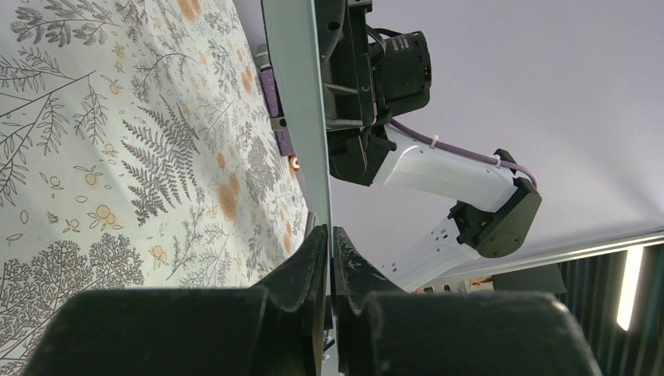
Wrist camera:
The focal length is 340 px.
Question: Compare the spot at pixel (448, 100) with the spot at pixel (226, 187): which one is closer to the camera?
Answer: the spot at pixel (226, 187)

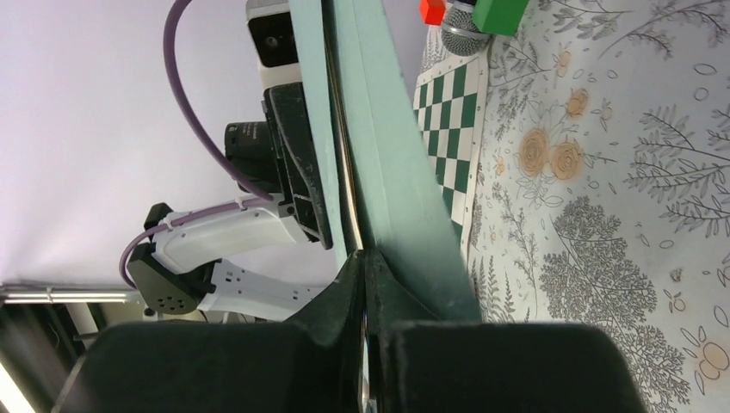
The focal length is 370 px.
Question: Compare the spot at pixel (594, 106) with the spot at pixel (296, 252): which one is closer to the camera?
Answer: the spot at pixel (594, 106)

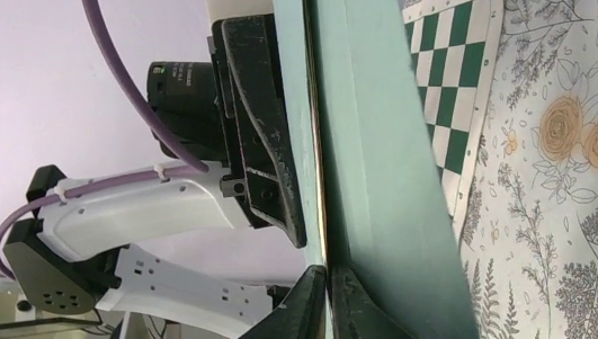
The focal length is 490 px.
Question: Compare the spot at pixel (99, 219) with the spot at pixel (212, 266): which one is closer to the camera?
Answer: the spot at pixel (99, 219)

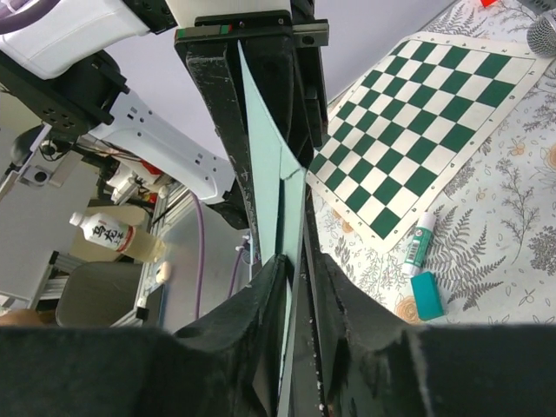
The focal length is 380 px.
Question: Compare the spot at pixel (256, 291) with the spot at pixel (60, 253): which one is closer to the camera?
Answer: the spot at pixel (256, 291)

